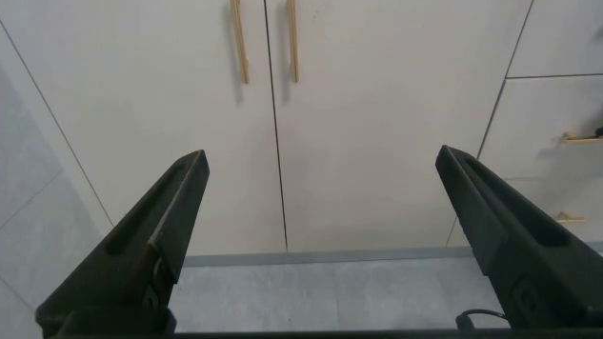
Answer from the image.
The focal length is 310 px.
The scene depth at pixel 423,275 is 33 inches.
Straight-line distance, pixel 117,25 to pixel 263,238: 20 inches.
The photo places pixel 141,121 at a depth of 22 inches.
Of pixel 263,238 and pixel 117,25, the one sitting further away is pixel 263,238.
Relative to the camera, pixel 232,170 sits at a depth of 25 inches.
